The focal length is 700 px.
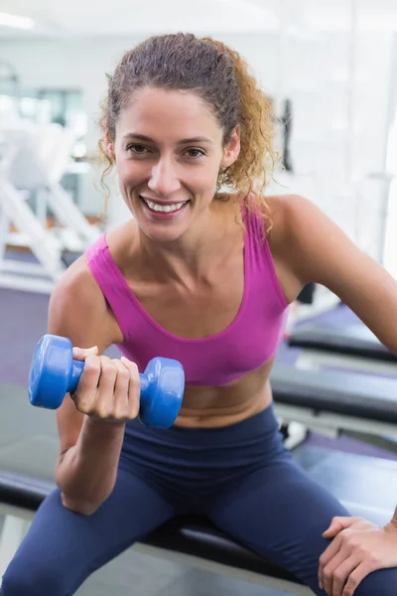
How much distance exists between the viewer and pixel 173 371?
819mm

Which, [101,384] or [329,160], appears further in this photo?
[329,160]

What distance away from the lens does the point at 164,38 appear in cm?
100

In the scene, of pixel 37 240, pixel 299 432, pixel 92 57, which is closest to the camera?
pixel 299 432

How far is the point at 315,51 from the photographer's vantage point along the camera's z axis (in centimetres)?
557

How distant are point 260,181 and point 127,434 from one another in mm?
513

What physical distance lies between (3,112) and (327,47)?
251 centimetres

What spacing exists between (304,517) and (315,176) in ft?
11.9

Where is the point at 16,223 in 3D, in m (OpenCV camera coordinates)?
(-1.21, -0.49, 4.64)

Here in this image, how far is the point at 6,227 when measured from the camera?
539 cm

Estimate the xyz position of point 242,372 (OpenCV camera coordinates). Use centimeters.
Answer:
(7, 12, 116)

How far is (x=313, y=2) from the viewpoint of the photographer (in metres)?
4.85

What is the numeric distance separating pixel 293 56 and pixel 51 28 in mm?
2873

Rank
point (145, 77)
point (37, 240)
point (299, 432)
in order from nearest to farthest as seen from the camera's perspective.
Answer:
point (145, 77), point (299, 432), point (37, 240)

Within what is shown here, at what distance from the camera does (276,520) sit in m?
1.09

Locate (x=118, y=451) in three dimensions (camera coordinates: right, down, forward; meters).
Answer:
(-0.11, 0.22, 0.99)

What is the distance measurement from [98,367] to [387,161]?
522 cm

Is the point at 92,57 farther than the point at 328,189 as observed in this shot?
Yes

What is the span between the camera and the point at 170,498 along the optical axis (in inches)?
46.6

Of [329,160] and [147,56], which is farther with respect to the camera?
[329,160]

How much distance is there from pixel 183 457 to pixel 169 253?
0.34m

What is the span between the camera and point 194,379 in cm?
114

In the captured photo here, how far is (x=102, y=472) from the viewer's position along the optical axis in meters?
1.00
